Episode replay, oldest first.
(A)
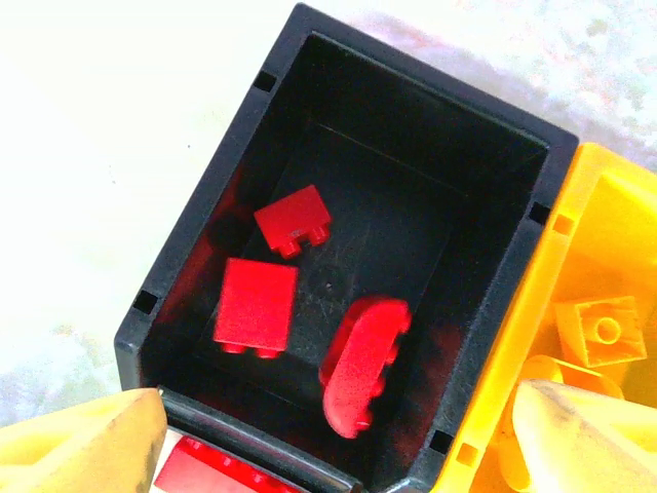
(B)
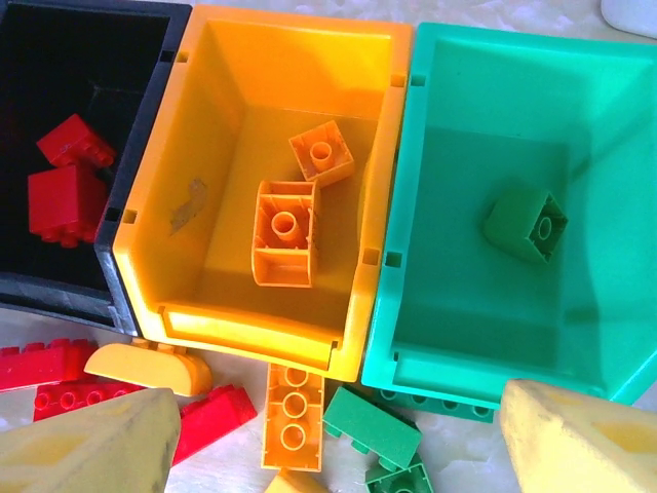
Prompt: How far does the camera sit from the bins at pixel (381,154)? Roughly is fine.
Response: Roughly 0.19 metres

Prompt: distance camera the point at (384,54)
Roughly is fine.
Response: Roughly 0.21 metres

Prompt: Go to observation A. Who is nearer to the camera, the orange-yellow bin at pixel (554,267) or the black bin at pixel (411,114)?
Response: The orange-yellow bin

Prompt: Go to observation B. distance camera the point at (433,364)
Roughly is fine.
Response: Roughly 0.19 metres

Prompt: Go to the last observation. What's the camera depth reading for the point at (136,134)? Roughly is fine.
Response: Roughly 0.20 metres

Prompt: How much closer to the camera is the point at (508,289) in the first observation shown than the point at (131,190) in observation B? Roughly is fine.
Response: 0.05 metres

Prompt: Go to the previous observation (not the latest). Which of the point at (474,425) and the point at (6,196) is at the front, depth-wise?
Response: The point at (474,425)

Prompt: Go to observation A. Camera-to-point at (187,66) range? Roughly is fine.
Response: Roughly 0.23 metres

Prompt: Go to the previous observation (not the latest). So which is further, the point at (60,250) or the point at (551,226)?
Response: The point at (60,250)

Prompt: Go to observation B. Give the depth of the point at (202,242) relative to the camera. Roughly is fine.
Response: Roughly 0.25 metres

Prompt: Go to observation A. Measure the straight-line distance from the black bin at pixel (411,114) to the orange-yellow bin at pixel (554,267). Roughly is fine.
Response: Roughly 0.08 metres

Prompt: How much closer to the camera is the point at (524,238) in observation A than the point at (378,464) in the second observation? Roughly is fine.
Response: 0.07 metres

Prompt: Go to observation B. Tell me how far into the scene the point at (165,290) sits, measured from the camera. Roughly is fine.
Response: Roughly 0.22 metres

